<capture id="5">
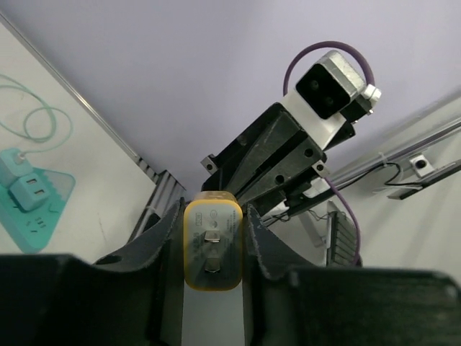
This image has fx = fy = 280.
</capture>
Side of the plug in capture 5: left.
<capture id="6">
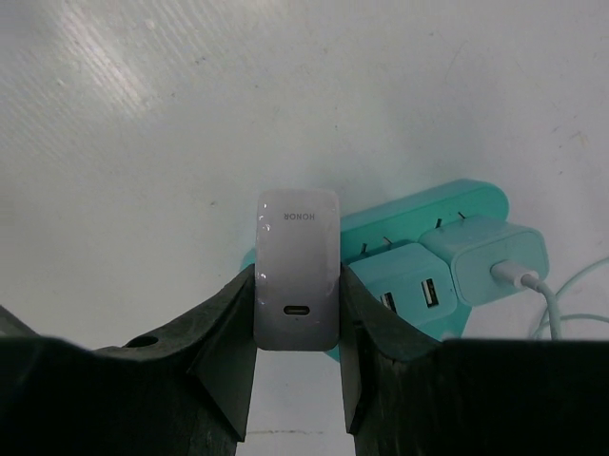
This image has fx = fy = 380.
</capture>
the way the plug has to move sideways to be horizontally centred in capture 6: left.
